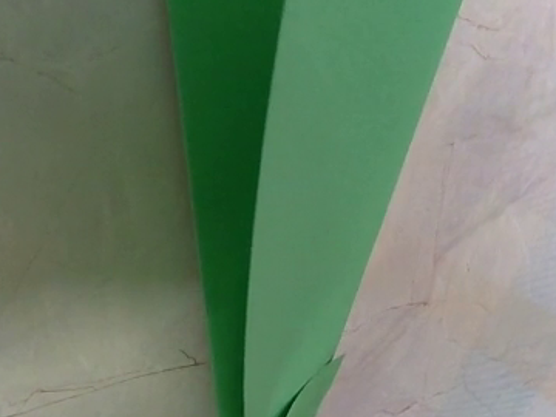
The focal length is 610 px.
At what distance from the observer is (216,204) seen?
116 mm

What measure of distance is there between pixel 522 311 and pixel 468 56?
16.0 cm

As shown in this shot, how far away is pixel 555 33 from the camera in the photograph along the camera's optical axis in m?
0.19

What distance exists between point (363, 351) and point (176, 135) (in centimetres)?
10.9

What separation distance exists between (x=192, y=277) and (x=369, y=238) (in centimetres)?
5.7

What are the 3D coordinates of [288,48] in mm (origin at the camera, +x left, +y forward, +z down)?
(-2, 113, -29)

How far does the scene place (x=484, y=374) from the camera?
0.28m

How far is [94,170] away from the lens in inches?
3.84

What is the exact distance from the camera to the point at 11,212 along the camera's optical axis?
0.296 feet

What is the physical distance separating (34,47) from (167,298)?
55 millimetres

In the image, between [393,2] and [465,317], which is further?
[465,317]

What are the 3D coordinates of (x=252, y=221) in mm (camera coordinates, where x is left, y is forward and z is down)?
(5, 123, 3)

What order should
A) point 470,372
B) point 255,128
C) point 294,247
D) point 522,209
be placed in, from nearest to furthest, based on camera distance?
point 255,128 → point 294,247 → point 522,209 → point 470,372

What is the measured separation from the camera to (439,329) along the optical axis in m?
0.22

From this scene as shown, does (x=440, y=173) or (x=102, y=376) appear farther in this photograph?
(x=440, y=173)

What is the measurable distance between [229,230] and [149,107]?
31mm

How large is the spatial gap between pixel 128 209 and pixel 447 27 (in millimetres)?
88

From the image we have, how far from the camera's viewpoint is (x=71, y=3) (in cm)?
8.5

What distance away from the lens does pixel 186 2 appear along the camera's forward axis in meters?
0.10

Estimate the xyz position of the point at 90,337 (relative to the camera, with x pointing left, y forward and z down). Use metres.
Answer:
(0.035, 0.110, 0.024)

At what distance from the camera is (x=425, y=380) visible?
0.762ft

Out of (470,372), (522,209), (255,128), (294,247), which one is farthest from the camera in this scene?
(470,372)

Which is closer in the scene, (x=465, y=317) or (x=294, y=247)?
(x=294, y=247)
